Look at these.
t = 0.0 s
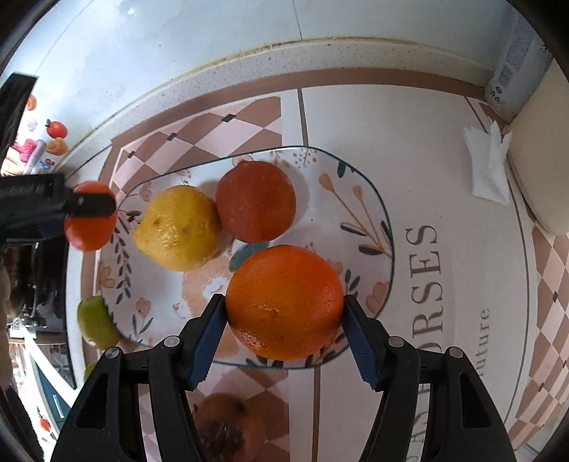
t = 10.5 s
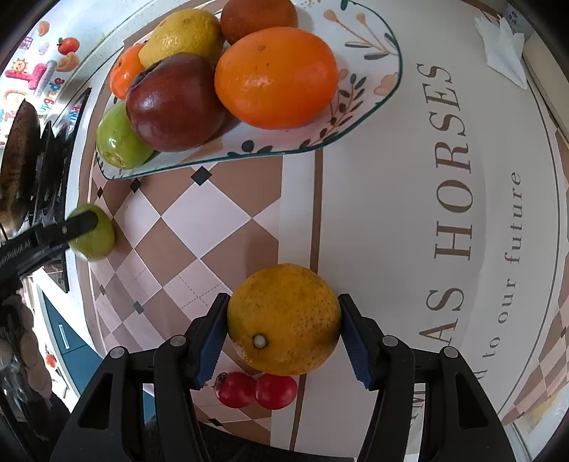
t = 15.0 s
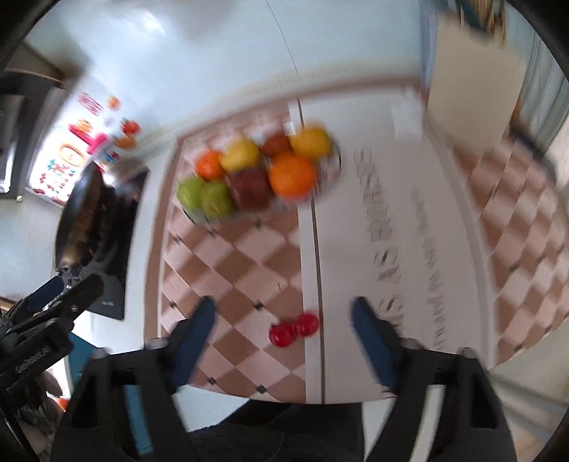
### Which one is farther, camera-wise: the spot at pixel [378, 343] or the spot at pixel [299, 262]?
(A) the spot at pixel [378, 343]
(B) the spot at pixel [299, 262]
(B) the spot at pixel [299, 262]

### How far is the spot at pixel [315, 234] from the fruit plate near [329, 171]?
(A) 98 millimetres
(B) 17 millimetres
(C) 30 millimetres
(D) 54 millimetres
(A) 98 millimetres

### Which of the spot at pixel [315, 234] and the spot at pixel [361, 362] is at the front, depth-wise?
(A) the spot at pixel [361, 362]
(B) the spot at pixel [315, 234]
(A) the spot at pixel [361, 362]

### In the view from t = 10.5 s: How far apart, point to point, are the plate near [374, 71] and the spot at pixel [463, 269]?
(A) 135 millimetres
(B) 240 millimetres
(A) 135 millimetres

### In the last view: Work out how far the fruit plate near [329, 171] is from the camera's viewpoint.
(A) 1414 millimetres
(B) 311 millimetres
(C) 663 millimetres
(B) 311 millimetres

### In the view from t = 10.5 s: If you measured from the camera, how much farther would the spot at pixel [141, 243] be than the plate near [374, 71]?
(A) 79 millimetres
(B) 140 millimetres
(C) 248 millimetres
(A) 79 millimetres

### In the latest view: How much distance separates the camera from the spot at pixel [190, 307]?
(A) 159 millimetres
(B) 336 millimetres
(B) 336 millimetres

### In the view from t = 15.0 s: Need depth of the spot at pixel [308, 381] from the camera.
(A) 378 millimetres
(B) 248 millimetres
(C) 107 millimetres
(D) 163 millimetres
(B) 248 millimetres

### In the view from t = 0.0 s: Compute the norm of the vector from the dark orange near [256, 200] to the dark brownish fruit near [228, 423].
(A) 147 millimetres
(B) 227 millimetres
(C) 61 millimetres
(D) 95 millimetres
(A) 147 millimetres

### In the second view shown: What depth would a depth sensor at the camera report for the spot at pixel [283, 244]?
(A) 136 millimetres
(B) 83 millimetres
(A) 136 millimetres

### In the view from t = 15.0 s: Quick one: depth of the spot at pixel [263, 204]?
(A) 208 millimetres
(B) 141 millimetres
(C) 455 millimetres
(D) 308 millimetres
(D) 308 millimetres

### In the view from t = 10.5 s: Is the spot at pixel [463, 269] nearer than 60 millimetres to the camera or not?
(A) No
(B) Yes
(A) No

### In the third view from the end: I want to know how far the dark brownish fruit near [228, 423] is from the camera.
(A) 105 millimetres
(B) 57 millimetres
(A) 105 millimetres

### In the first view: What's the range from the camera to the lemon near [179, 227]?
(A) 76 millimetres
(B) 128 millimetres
(B) 128 millimetres

